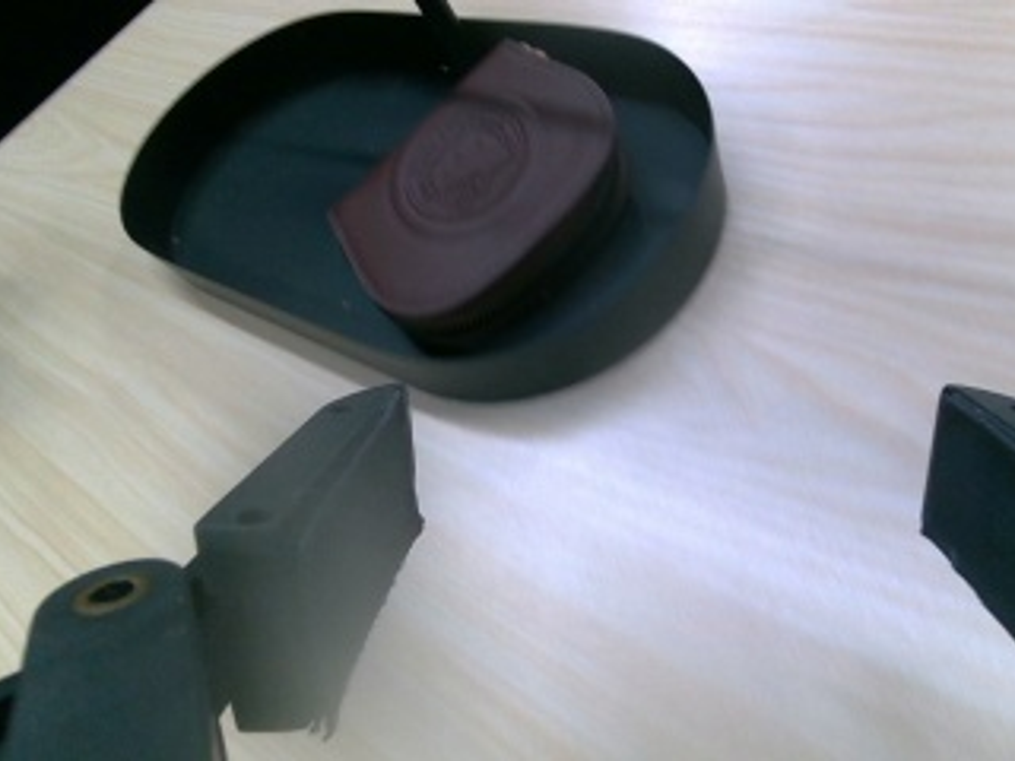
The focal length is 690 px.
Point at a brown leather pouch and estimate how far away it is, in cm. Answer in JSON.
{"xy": [480, 175], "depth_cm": 23.9}
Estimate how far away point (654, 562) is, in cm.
19.1
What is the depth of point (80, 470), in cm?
27.7
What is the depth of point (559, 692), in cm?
18.1
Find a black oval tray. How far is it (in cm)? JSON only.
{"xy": [252, 204], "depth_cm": 33.2}
